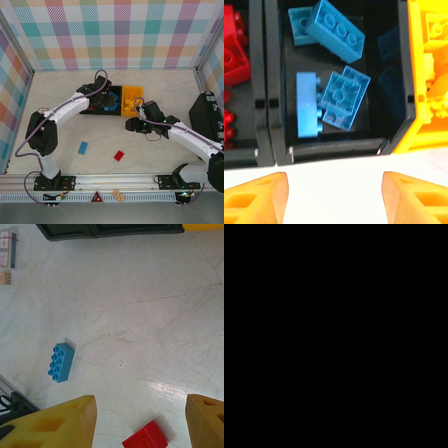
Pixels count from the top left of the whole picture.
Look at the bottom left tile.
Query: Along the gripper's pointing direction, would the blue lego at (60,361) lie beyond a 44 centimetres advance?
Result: no
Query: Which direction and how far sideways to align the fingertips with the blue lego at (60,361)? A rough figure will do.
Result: left by 0.13 metres
